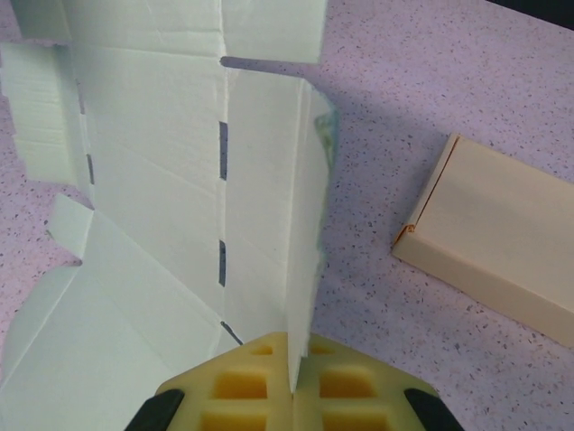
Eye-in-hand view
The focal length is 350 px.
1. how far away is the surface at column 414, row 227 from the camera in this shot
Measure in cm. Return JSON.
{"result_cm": 25.2}
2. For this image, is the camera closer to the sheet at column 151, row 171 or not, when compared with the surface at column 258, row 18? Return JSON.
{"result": false}
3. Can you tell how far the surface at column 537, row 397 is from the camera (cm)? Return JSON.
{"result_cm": 23.8}
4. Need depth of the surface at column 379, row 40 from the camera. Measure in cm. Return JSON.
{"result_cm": 40.6}
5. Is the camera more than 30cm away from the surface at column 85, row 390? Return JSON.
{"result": false}
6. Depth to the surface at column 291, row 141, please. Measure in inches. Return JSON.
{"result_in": 3.7}
